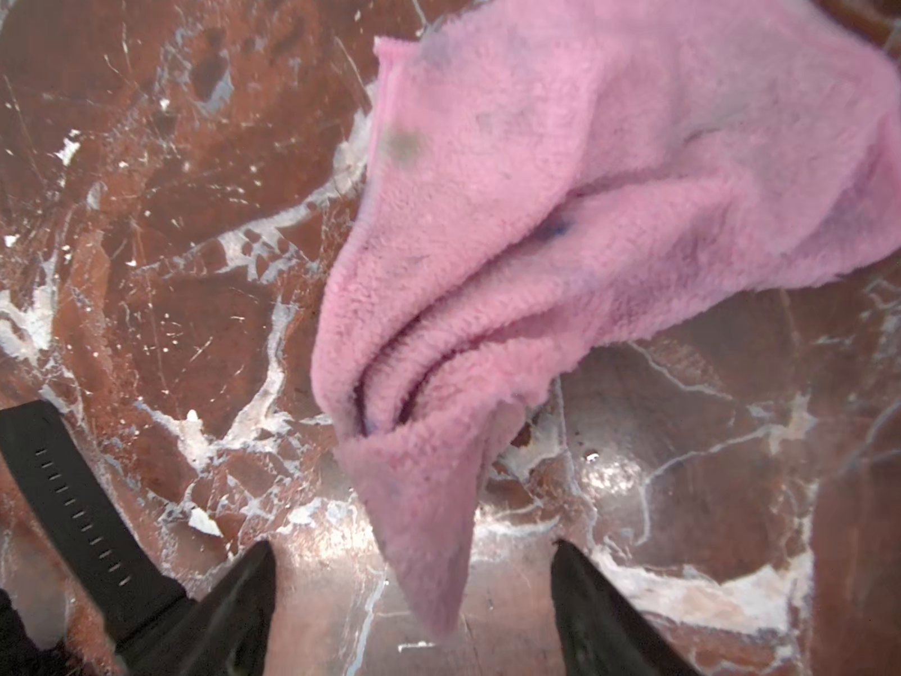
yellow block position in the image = Yellow block not found.
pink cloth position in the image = <583, 204>
